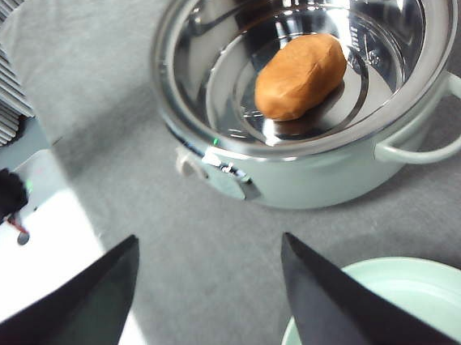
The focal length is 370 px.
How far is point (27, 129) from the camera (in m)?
1.65
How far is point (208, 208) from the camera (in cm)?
40.1
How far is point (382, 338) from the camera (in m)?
0.07
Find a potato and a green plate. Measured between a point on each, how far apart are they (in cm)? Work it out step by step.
Potato: pixel (307, 70), depth ≈ 31.1 cm
Green plate: pixel (424, 287), depth ≈ 30.0 cm
Difference in the image plane ≈ 20.2 cm
Depth difference = 31.1 − 30.0 = 1.1 cm
Distance = √(difference in the image plane² + depth difference²) = √(20.2² + 1.1²) = 20.2 cm
